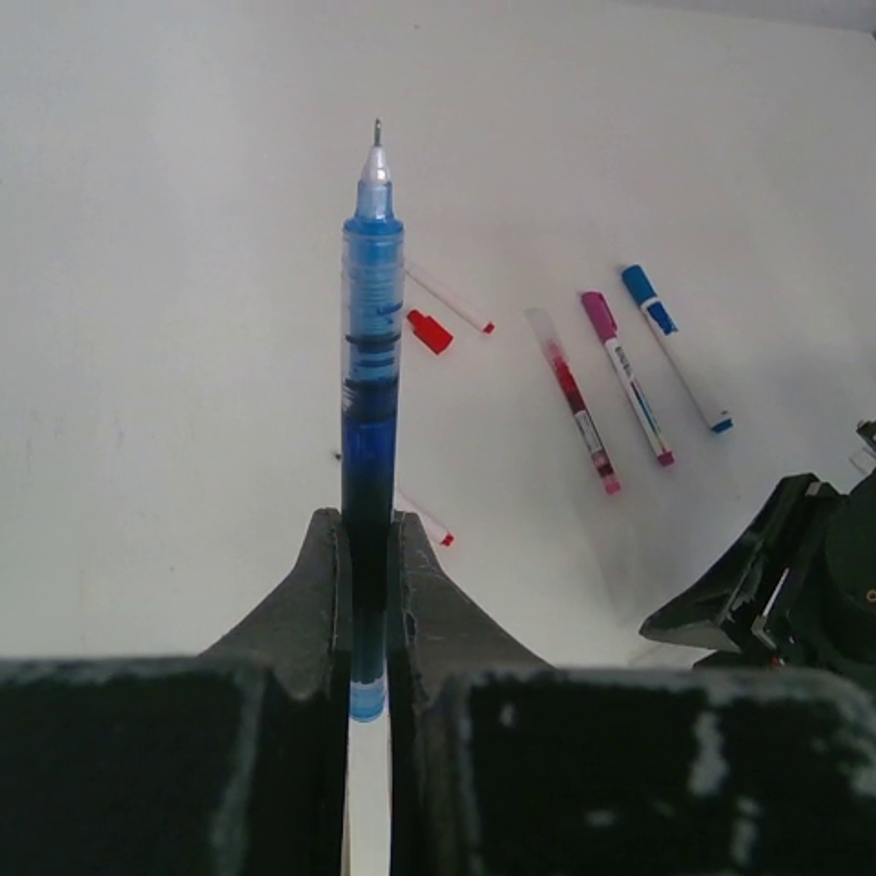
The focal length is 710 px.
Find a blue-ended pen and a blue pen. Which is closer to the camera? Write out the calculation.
Blue-ended pen: at (375, 236), depth ≈ 10.1 cm
Blue pen: at (637, 283), depth ≈ 54.4 cm
Depths: 10.1 < 54.4
Closer to the camera: blue-ended pen
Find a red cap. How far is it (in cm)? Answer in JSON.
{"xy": [431, 333], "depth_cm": 47.9}
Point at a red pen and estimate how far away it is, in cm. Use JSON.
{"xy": [544, 329], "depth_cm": 51.4}
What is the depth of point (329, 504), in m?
0.422
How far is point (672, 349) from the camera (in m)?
0.531
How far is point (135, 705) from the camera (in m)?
0.034
